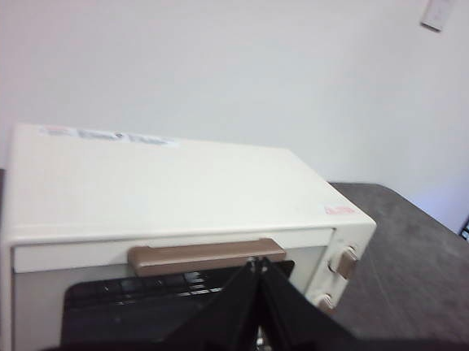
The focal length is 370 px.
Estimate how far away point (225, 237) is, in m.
0.32
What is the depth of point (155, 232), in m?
0.28
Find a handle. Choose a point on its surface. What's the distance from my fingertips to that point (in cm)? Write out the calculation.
Where the fingertips would meet: at (261, 284), depth ~ 12.3 cm
Handle: at (205, 256), depth ~ 29.3 cm
Forward = object depth - fingertip depth = 29.3 - 12.3 = 17.0 cm
Right of the fingertips ~ -4.3 cm
Down from the fingertips ~ 1.9 cm
Distance = sqrt(forward**2 + right**2 + down**2) = sqrt(17.0**2 + (-4.3)**2 + 1.9**2) = 17.6 cm
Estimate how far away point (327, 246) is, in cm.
39.9
